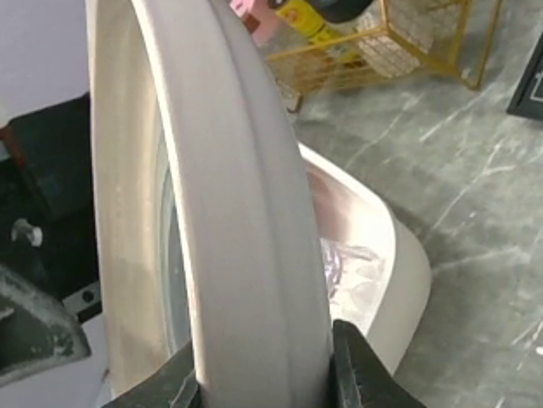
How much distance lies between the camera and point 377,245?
0.60 meters

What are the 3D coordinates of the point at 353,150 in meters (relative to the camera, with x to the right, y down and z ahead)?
(0.082, -0.053, 0.684)

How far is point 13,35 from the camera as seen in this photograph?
2.484ft

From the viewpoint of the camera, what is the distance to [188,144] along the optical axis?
10.8 centimetres

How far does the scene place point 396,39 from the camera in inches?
20.39

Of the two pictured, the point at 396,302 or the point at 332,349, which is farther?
the point at 396,302

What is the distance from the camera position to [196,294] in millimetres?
102

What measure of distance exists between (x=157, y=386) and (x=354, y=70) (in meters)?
0.59

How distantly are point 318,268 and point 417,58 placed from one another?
460 millimetres

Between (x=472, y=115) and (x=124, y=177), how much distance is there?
397 mm

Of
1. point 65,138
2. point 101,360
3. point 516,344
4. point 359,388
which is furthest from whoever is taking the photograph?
point 101,360

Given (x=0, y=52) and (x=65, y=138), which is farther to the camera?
(x=0, y=52)

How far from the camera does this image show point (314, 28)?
0.60 m

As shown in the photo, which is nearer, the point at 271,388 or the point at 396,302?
the point at 271,388

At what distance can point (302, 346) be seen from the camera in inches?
4.17

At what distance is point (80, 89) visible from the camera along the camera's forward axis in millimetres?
807

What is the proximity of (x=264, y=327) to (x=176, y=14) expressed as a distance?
0.06m

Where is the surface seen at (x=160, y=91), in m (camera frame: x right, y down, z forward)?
(-0.018, -0.018, 0.114)

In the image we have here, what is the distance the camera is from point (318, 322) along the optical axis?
0.11 metres

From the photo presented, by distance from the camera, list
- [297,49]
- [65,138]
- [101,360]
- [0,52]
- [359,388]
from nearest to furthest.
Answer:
[359,388] → [65,138] → [297,49] → [0,52] → [101,360]

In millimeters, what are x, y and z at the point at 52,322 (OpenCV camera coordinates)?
(-76, 42, 240)

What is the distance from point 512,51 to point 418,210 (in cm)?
15.3
